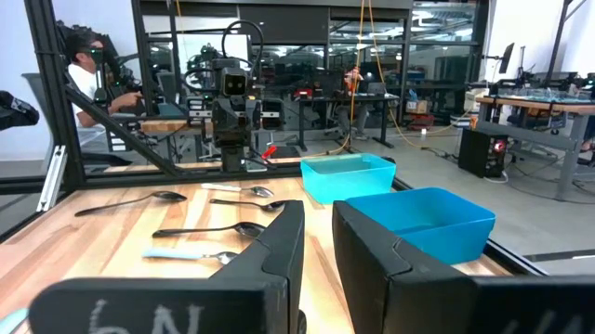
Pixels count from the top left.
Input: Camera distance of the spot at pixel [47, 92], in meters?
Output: 0.620
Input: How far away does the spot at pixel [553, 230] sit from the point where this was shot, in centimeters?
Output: 197.9
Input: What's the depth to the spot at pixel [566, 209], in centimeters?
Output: 225.4
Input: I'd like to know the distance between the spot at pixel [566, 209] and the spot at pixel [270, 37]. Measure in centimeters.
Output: 334.5
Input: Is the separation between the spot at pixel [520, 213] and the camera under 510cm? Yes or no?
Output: Yes
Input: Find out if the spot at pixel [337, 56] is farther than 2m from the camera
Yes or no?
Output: Yes
